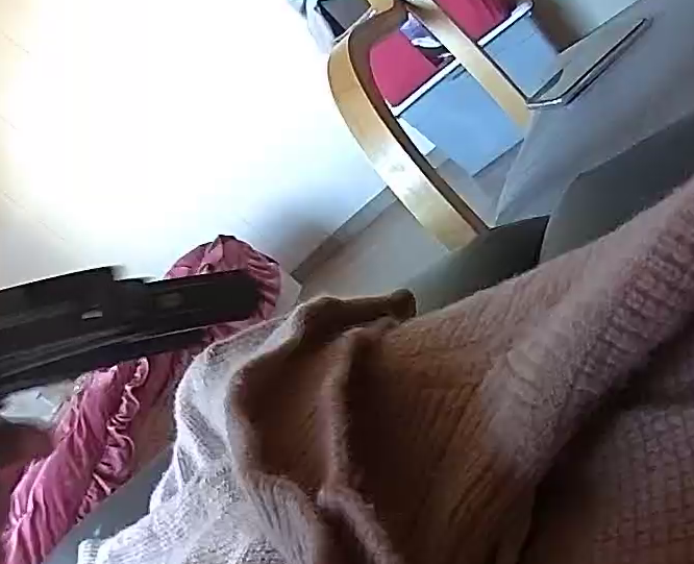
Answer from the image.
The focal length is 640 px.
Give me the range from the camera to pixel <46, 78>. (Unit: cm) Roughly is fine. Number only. 262
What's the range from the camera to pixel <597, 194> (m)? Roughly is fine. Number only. 0.26
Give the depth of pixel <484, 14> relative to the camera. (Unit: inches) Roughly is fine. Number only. 73
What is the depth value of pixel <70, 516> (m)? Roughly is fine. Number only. 1.23
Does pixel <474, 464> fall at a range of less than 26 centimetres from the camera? Yes
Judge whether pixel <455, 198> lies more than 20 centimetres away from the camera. Yes
